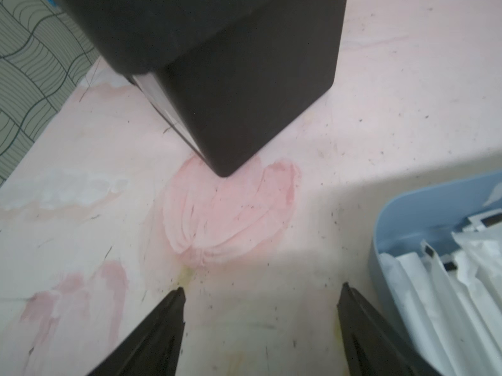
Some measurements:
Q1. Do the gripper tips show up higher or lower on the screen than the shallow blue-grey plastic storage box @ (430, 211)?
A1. Lower

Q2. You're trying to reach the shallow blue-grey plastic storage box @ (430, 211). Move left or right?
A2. Right

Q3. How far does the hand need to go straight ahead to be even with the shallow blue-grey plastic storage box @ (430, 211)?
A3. 1.2 in

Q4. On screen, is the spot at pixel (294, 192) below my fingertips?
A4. No

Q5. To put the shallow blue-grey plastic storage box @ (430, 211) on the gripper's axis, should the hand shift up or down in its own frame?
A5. Up

